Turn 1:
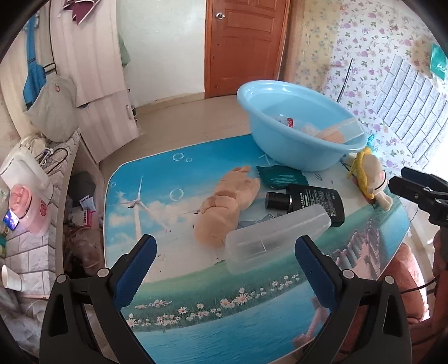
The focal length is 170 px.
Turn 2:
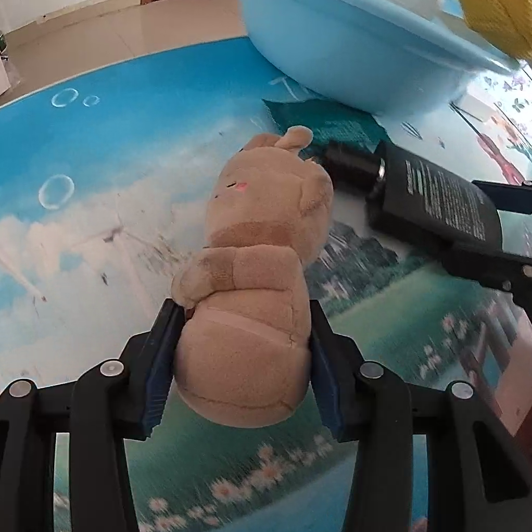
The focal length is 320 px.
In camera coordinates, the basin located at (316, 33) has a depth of fifteen centimetres.
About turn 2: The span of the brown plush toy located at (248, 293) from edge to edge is four centimetres.
